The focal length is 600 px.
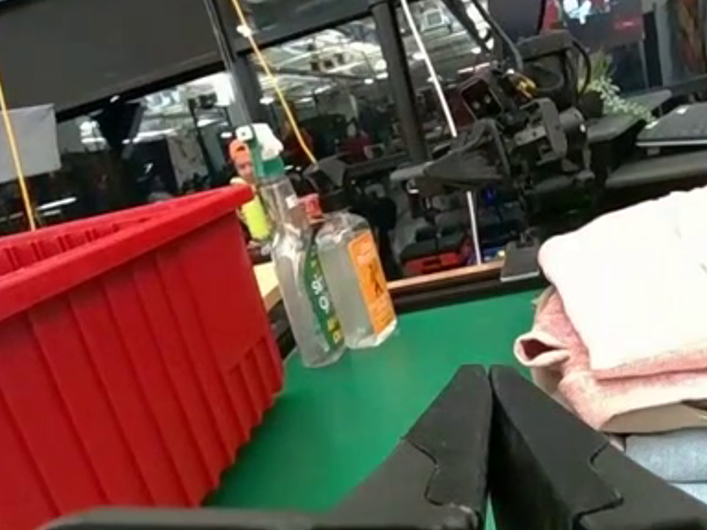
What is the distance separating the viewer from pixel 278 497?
1.490 feet

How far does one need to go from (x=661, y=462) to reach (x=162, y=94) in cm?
386.6

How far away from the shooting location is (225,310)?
1.711 feet

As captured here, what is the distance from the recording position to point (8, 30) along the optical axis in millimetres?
3904

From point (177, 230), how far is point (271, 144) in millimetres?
262

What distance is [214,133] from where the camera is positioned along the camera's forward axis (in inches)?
146.67

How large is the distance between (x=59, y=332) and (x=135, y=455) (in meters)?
0.09

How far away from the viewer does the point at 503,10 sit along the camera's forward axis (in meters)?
1.11

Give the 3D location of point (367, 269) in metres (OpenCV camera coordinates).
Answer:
(0.018, 0.006, 0.696)

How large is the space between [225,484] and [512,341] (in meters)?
0.31

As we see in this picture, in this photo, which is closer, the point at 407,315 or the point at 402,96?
the point at 407,315

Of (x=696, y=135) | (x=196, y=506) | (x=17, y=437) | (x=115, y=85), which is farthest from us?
(x=115, y=85)

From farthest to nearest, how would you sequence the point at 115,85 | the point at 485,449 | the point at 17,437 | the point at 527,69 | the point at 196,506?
the point at 115,85 > the point at 527,69 > the point at 196,506 > the point at 17,437 > the point at 485,449

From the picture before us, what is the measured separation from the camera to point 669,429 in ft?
1.00

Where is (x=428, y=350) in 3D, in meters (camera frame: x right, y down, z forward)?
(0.084, 0.095, 0.653)

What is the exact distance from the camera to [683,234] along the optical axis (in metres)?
0.39

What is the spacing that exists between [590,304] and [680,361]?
0.07m

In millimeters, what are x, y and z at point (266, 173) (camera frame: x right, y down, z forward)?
(-93, -99, 669)

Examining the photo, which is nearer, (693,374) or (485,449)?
(485,449)

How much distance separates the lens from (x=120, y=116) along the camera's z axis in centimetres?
382.8

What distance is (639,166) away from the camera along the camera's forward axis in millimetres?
981

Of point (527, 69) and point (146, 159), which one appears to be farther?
point (146, 159)

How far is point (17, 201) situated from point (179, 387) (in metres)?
2.31
